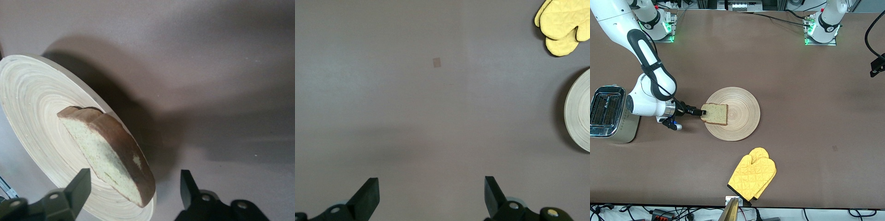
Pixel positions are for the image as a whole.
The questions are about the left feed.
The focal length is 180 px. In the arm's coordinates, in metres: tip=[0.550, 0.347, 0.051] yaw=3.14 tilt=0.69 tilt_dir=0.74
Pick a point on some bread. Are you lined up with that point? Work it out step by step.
Bread: at (111, 147)
Spot straight below the gripper: (137, 176)
Offset right in the image ≈ -0.016 m
Offset up in the image ≈ 0.036 m
Image right, in the arm's axes = (cos(yaw), sin(yaw)) = (cos(3.14), sin(3.14)) = (-1.000, 0.002)
Image up, in the arm's axes = (-sin(yaw), cos(yaw)) = (-0.002, -1.000)
Move = offset right * image right + offset up * image up = -0.016 * (-1.000, 0.002) + 0.036 * (-0.002, -1.000) = (0.016, -0.036) m
Goal = tip + move = (0.550, 0.347) + (0.016, -0.036) = (0.566, 0.311) m
Distance to move = sqrt(0.016^2 + (-0.036)^2) = 0.039 m
Lined up (within 0.02 m)? 0.039 >= 0.02, so no
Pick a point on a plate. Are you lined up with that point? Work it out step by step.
Plate: at (32, 102)
Spot straight below the gripper: (137, 176)
Offset right in the image ≈ -0.223 m
Offset up in the image ≈ 0.000 m
Image right, in the arm's axes = (cos(yaw), sin(yaw)) = (cos(3.14), sin(3.14)) = (-1.000, 0.002)
Image up, in the arm's axes = (-sin(yaw), cos(yaw)) = (-0.002, -1.000)
Move = offset right * image right + offset up * image up = -0.223 * (-1.000, 0.002) + 0.000 * (-0.002, -1.000) = (0.223, 0.000) m
Goal = tip + move = (0.550, 0.347) + (0.223, 0.000) = (0.773, 0.347) m
Distance to move = sqrt(0.223^2 + 0.000^2) = 0.223 m
Lined up (within 0.02 m)? 0.223 >= 0.02, so no
